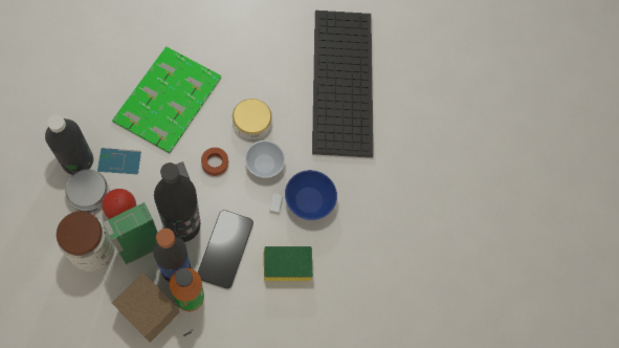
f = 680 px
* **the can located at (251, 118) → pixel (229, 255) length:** 0.29 m.
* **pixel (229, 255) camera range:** 1.34 m.
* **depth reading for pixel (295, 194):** 1.41 m.
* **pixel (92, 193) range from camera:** 1.33 m.
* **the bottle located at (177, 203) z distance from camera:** 1.16 m.
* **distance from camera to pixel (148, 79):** 1.46 m.
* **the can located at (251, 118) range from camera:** 1.42 m.
